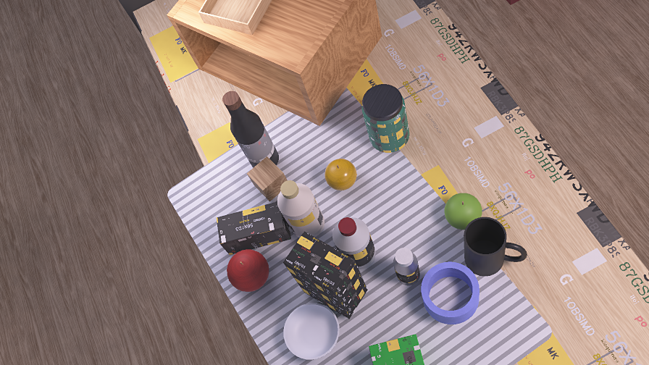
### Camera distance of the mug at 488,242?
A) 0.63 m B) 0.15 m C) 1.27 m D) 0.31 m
C

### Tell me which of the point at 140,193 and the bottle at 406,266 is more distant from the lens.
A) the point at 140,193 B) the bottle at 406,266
A

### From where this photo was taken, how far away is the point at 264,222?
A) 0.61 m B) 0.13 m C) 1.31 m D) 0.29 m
C

